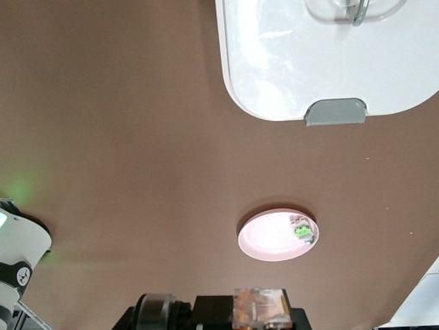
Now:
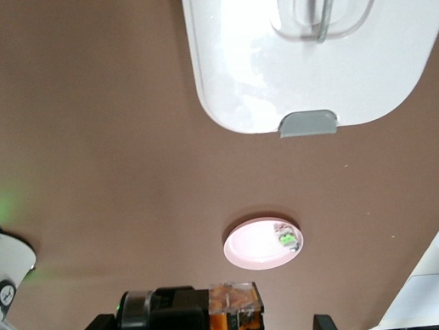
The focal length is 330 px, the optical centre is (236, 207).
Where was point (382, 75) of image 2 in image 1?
[418, 62]
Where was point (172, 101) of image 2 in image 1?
[194, 86]
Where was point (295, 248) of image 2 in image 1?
[310, 241]
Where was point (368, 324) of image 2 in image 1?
[379, 320]
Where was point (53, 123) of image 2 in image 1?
[72, 106]
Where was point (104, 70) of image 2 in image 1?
[125, 52]
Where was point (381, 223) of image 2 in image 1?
[400, 219]
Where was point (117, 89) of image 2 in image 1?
[138, 72]
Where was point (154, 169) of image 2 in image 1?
[171, 156]
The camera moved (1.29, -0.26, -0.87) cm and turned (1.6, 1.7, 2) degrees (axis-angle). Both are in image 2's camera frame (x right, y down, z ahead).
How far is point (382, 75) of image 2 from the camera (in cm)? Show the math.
In image 1: (418, 62)
Lens distortion: small
Without the rotation = (418, 62) rotated by (-1.6, -1.7, -2) degrees = (399, 69)
Disparity in x = 399 - 382 = 17 px
Pixels from centre = 399 - 236 = 163 px
Depth = (focal length * move right - pixels from centre * move ahead) / disparity = (330 * 1.29 - 163 * (-0.87)) / 17 = (425.7 - (-141.81)) / 17 = 567.51 / 17 = 33.4 cm
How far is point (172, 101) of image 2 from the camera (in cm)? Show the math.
In image 1: (194, 86)
Lens distortion: small
Without the rotation = (194, 86) rotated by (-1.6, -1.7, -2) degrees = (180, 98)
Disparity in x = 180 - 172 = 8 px, too small to triangulate
Depth ~ 49.9 cm
